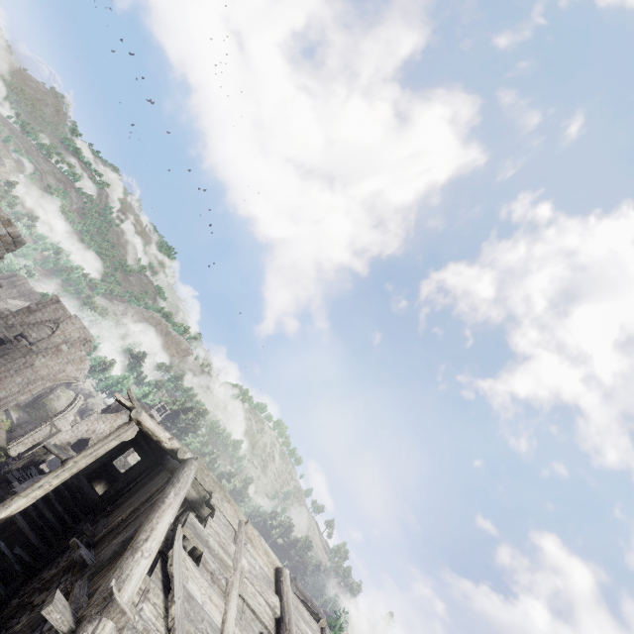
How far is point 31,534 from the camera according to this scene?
9789mm

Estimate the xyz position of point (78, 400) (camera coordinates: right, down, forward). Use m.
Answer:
(-25.01, 8.79, 33.28)

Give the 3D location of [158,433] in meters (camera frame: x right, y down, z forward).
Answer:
(-4.98, 3.64, 9.92)

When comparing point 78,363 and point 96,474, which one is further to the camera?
point 78,363

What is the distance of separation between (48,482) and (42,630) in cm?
382

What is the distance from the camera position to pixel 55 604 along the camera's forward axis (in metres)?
4.41

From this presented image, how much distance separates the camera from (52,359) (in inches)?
1302

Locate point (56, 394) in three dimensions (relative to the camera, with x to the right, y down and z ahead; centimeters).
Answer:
(-4583, 1371, 5588)

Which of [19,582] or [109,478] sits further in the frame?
[109,478]

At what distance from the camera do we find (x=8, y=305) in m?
56.7

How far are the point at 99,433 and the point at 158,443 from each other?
1214 inches

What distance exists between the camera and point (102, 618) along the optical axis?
4543mm

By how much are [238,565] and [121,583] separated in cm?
407

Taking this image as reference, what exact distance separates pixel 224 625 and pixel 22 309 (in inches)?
1556

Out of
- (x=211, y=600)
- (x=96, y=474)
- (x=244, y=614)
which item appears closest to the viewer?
(x=211, y=600)

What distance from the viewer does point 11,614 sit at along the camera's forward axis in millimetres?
7141

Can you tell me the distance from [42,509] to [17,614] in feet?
13.7

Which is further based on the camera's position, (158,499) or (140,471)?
(140,471)

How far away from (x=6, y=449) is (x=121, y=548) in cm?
3445

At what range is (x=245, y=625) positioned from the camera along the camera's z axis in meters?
7.37

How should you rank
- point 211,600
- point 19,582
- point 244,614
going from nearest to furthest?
1. point 211,600
2. point 244,614
3. point 19,582

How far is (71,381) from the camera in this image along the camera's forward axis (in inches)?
1329

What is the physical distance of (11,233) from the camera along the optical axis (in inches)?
579
